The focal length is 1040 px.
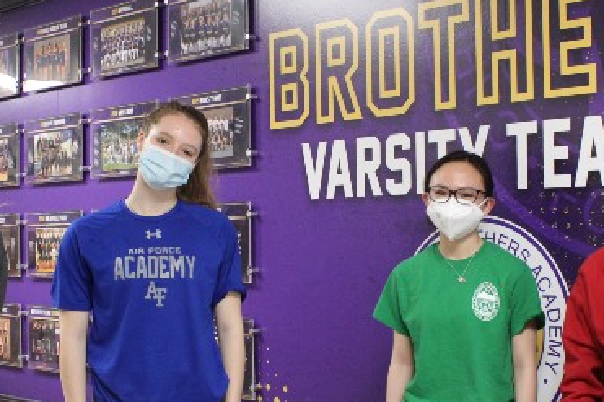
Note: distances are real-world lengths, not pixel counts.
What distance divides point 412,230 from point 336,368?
57 centimetres

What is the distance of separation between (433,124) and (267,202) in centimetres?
78

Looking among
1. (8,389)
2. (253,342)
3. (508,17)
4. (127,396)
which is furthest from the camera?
(8,389)

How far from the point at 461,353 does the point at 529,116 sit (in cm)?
73

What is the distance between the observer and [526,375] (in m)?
2.65

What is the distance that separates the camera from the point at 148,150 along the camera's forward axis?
2.65 metres

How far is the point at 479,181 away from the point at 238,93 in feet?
4.24

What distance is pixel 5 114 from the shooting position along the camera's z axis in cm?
503

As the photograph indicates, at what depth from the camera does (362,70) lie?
3386mm

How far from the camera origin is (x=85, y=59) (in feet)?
15.0

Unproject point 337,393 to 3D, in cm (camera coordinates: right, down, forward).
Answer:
(12, 64, 343)

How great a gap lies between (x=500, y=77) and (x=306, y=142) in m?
0.79

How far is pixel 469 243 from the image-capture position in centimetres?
277

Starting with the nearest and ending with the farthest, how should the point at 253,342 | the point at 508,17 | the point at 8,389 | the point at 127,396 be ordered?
the point at 127,396
the point at 508,17
the point at 253,342
the point at 8,389

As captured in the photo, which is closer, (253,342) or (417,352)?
(417,352)

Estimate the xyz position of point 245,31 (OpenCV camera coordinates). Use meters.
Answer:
(-0.21, -0.61, 3.78)

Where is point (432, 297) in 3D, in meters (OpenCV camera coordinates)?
(0.34, 0.25, 2.71)

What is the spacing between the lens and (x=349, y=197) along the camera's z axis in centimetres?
342

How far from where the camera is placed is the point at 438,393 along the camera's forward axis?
8.76 ft

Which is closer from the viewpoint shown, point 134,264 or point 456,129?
point 134,264

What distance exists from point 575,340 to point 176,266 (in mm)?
992

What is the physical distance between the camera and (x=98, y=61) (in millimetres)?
4485

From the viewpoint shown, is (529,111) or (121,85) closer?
(529,111)
